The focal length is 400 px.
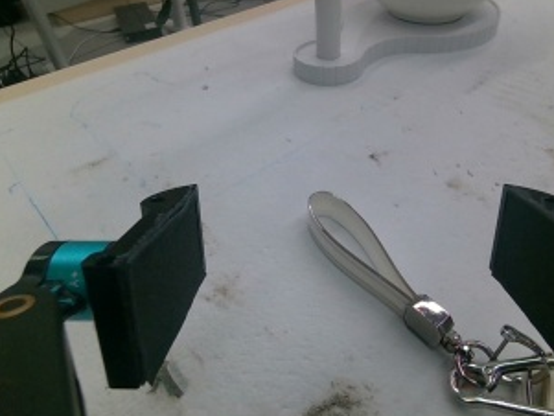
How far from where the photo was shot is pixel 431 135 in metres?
0.260

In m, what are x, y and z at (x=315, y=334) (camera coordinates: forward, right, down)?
(0.169, 0.017, 0.053)

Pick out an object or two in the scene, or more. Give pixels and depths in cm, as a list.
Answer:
- key fob (426, 323): 15.6 cm

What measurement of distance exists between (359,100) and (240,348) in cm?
20.6

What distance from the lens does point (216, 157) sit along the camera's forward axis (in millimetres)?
260

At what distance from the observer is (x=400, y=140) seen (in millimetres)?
258

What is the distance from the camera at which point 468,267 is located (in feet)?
0.603

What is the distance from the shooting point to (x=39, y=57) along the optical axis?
1737 mm

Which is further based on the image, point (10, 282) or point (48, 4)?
point (48, 4)

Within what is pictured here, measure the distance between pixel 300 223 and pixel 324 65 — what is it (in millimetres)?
157

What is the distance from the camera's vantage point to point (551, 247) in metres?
0.081

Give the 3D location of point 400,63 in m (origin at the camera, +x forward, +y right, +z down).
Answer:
(0.334, 0.106, -0.124)

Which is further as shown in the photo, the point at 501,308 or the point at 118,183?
the point at 118,183

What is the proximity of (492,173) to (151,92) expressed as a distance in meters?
0.258

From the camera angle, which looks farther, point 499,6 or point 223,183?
point 499,6

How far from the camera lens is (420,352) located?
0.520 feet

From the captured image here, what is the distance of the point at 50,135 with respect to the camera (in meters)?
0.292

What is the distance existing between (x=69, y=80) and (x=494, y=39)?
0.386m
